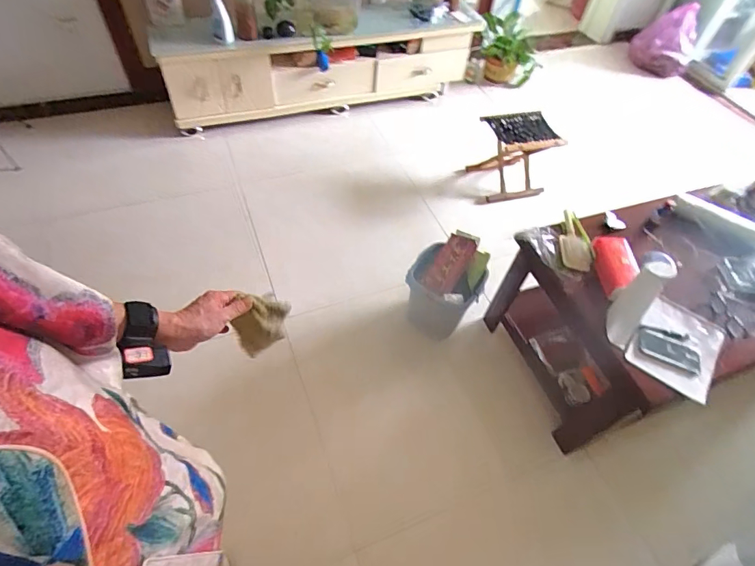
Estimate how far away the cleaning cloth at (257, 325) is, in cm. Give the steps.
Opposite edges: (254, 294), (254, 357)
Actual size ≈ 9.8 cm
Size in pixels = 357 - 294 = 63 px
Focal length ≈ 430 px
Distance = focal length * actual size / size in pixels = 430 * 9.8 / 63 = 66.9 cm
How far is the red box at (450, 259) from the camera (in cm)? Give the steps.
Opposite edges: (467, 234), (433, 293)
Actual size ≈ 23.0 cm
Size in pixels = sqrt((467 - 433)^2 + (293 - 234)^2) = 68 px
Distance = focal length * actual size / size in pixels = 430 * 23.0 / 68 = 145.4 cm
